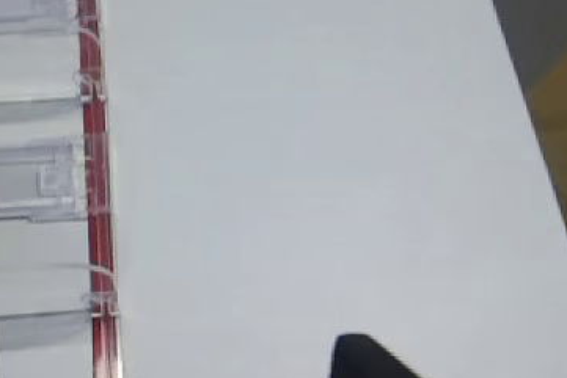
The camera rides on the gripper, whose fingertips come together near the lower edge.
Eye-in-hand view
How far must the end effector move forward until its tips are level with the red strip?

around 15.5 cm

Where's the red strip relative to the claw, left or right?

left

